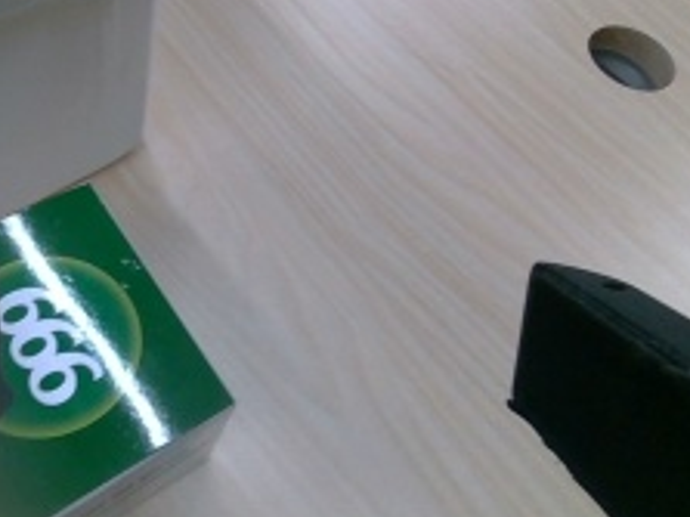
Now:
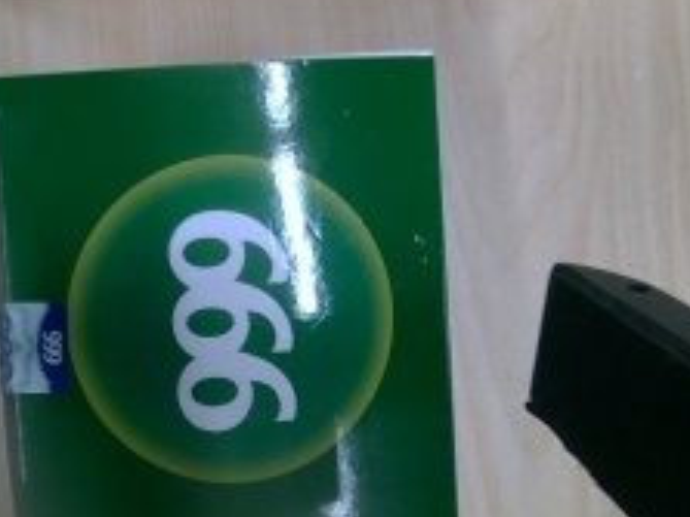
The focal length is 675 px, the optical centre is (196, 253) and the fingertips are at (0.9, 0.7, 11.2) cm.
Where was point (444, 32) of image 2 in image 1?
[137, 207]
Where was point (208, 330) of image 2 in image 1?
[34, 351]
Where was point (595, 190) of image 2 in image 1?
[274, 248]
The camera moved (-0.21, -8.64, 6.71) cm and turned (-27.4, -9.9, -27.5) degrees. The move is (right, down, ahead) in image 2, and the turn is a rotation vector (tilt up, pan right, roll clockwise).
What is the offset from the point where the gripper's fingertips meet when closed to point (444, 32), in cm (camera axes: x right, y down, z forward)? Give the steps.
Match in image 1: (137, 207)
Lens distortion: small
Without the rotation = (137, 207) rotated by (27.4, 9.9, 27.5) degrees = (371, -142)
Shift in y = -142 − 32 = -174 px
Pixels from centre = -142 − 253 = -395 px
Depth = (focal length × move down − pixels from centre × move ahead) ÷ shift = (675 × (-8.64) − (-395) × 6.71) ÷ (-174) = (-5832 − (-2650.45)) ÷ (-174) = -3181.55 ÷ (-174) = 18.3 cm
Right of the camera = (x − centre x) × depth ÷ focal length = (444 − 196) × 18.3 ÷ 675 = 6.7 cm
Down from the camera = (y − centre y) × depth ÷ focal length = (32 − 253) × 18.3 ÷ 675 = -6.0 cm
From the fingertips = (right, down, depth) − fingertips = (6.7, -6.0, 18.3) − (0.9, 0.7, 11.2) = (5.8, -6.7, 7.1) cm
Between the fingers? no
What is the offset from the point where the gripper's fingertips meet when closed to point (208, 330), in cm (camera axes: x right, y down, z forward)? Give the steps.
Match in image 1: (34, 351)
Lens distortion: small
Without the rotation = (34, 351) rotated by (27.4, 9.9, 27.5) degrees = (197, -31)
Shift in y = -31 − 330 = -361 px
Pixels from centre = -31 − 253 = -284 px
Depth = (focal length × move down − pixels from centre × move ahead) ÷ shift = (675 × (-8.64) − (-284) × 6.71) ÷ (-361) = (-5832 − (-1905.64)) ÷ (-361) = -3926.36 ÷ (-361) = 10.9 cm
Right of the camera = (x − centre x) × depth ÷ focal length = (208 − 196) × 10.9 ÷ 675 = 0.2 cm
Down from the camera = (y − centre y) × depth ÷ focal length = (330 − 253) × 10.9 ÷ 675 = 1.2 cm
From the fingertips = (right, down, depth) − fingertips = (0.2, 1.2, 10.9) − (0.9, 0.7, 11.2) = (-0.7, 0.5, -0.3) cm
Between the fingers? yes
